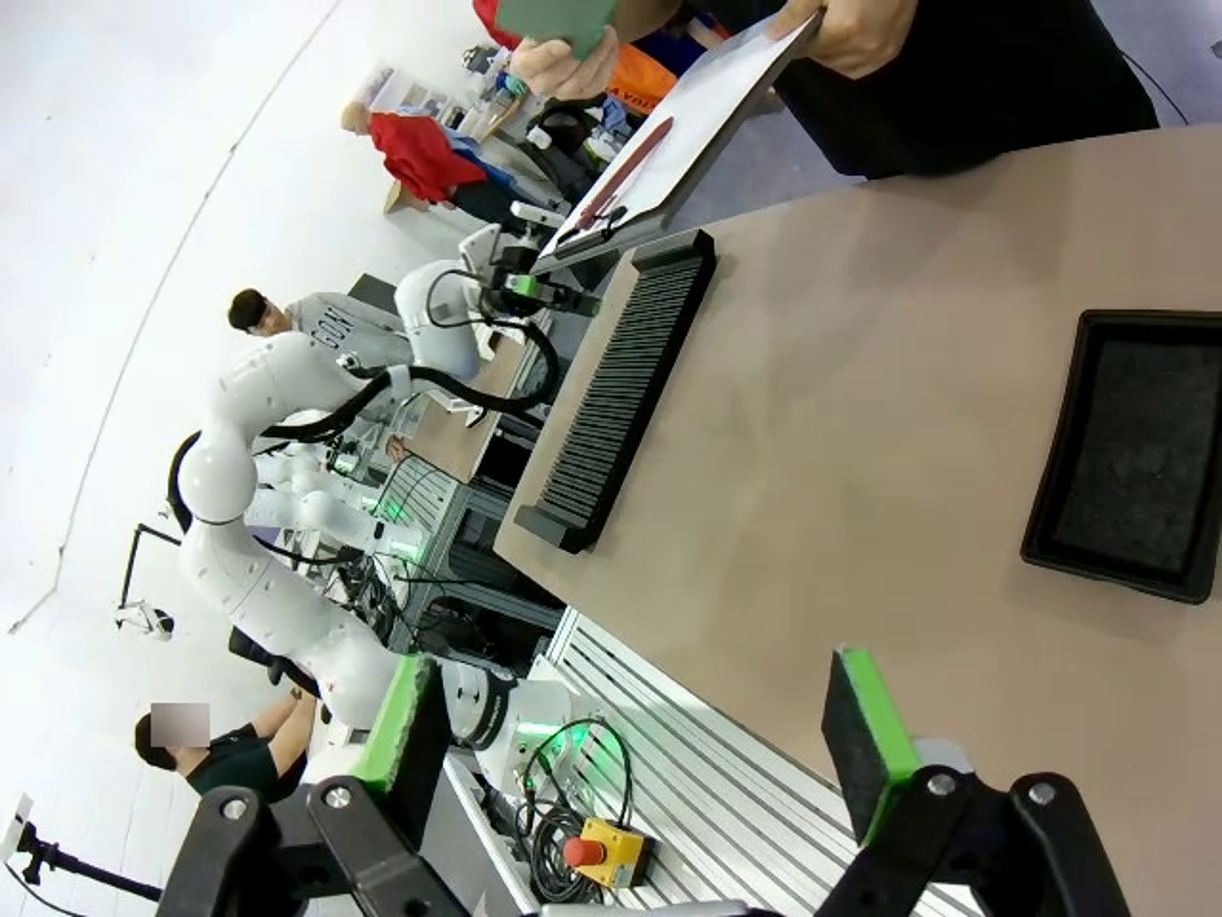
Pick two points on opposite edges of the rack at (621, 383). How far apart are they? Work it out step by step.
Physical size ≈ 48.0 cm
Edges: (549, 543), (693, 231)
Size in the image = sqrt((693 - 549)^2 + (543 - 231)^2) = 344 px
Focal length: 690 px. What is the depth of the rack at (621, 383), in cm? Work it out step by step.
Depth = focal length * physical size / size in the image = 690 * 48.0 / 344 = 96.3 cm
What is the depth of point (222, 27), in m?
3.777
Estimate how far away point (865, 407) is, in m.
0.601
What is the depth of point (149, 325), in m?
4.152
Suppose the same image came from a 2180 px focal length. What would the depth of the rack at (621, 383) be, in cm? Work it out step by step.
Depth = focal length * physical size / size in the image = 2180 * 48.0 / 344 = 304.2 cm
